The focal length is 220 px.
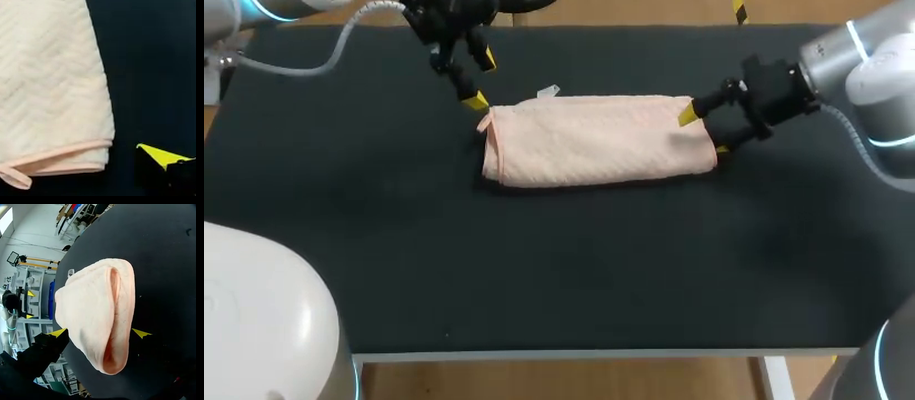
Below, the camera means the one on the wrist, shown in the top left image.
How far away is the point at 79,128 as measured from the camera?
0.737ft

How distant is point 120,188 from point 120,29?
0.225 meters

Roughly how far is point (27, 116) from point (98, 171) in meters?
0.099

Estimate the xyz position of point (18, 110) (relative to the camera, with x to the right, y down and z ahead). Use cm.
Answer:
(-8.2, 1.4, 21.5)

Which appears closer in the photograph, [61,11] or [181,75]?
[61,11]

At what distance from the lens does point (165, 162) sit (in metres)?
0.094

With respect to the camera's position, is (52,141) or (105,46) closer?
(52,141)

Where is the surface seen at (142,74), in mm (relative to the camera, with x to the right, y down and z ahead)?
(65, -32, 305)

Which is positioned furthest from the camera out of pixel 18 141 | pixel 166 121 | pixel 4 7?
pixel 166 121

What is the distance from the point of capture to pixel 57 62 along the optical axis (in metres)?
0.240

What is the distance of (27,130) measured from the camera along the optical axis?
0.210 m

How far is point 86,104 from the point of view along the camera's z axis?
235mm

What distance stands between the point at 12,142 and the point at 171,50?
0.273m

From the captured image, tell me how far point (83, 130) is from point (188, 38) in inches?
10.19

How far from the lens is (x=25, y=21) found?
0.811 feet

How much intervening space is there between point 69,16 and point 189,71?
0.209m

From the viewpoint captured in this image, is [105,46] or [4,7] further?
[105,46]

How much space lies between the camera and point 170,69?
321 millimetres

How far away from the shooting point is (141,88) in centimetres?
29.8

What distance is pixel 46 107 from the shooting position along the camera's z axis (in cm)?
22.3

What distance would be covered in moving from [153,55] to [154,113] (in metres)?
0.090

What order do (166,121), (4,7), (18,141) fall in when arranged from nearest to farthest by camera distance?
(18,141) < (4,7) < (166,121)

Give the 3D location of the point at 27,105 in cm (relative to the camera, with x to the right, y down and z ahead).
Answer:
(-7.3, 0.8, 21.8)
